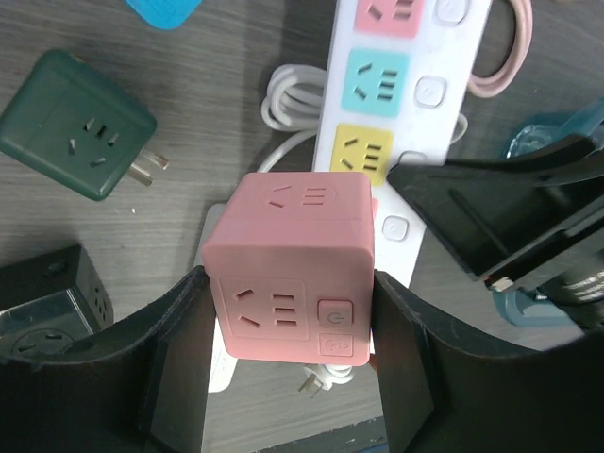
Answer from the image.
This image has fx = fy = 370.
1. A curtain drawn sideways across the camera's view hides the pink cube plug sooner than the black cube adapter at (47, 311). Was it drawn from the left or right?
right
2. After the wrist spins the camera half a turn around its viewing axis, where would the pink cube plug be relative to the green cube adapter at (75, 123): left or right?
left
3. A graduated filter darkens the photo progressively toward its top edge. Which of the green cube adapter at (75, 123) or the pink cube plug gets darkened more?
the green cube adapter
4. Suppose you trimmed away the right half of the picture. Would most of the black cube adapter at (47, 311) remain?
yes
5. One statement says the green cube adapter at (75, 123) is right of the image centre; another says it is left. Which should be rejected, the second or the first?
the first
